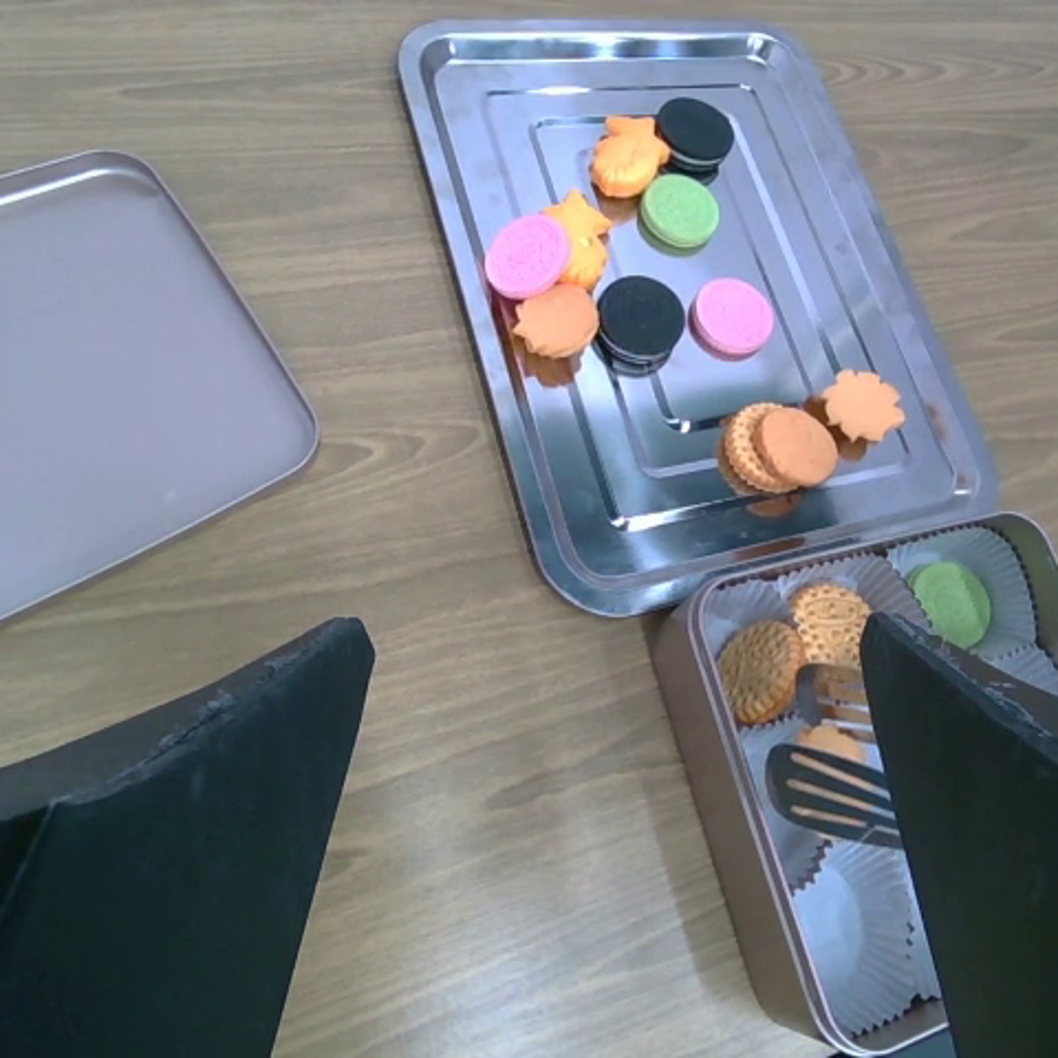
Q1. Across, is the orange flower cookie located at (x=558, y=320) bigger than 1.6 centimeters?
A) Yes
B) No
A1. A

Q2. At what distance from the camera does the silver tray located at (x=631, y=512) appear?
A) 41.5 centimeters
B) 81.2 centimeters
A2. A

